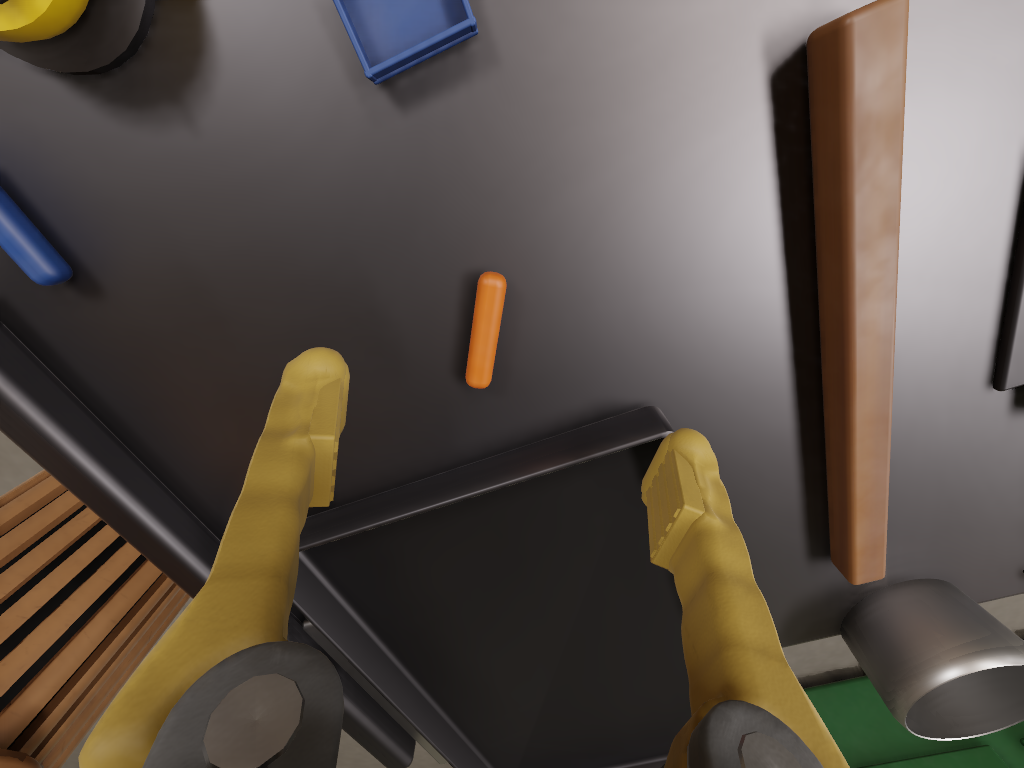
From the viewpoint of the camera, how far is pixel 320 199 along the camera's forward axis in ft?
0.79

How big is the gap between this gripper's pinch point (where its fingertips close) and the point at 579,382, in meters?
0.17

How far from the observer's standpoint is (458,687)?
1.531ft

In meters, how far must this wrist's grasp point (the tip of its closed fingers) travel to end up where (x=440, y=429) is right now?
0.19

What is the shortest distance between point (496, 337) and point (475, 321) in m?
0.02

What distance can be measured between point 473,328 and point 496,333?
0.01 metres

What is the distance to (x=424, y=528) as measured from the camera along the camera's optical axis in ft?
1.16

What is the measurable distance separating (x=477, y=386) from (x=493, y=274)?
0.249 ft

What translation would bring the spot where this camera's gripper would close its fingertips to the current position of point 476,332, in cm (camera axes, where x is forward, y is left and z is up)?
(12.7, 2.1, 4.7)

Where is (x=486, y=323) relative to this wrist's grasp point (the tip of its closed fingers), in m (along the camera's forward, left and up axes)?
(0.123, 0.015, 0.052)

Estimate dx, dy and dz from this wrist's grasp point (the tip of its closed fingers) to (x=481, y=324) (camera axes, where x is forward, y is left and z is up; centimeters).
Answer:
(12.4, 1.8, 5.2)

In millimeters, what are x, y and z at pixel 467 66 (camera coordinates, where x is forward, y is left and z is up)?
(214, 23, 167)

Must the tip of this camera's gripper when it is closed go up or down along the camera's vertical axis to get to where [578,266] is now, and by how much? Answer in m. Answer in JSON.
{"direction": "up", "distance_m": 0.089}

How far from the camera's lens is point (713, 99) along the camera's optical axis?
222 mm

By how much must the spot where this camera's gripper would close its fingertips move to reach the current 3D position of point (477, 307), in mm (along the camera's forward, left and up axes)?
(121, 20, 62)

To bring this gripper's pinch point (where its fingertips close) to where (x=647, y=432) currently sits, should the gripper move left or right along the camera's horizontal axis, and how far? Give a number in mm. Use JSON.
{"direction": "right", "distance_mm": 94}

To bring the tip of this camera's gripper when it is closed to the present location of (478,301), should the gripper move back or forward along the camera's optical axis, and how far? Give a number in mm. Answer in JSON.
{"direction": "forward", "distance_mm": 119}

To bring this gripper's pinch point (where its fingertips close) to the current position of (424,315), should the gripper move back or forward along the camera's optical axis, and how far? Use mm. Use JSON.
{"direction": "forward", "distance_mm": 139}

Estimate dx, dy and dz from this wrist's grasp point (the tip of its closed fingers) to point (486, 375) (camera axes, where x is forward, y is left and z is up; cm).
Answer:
(14.1, 1.6, 2.0)

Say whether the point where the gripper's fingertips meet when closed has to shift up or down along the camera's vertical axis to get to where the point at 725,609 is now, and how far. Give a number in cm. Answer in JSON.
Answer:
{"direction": "down", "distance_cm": 3.0}
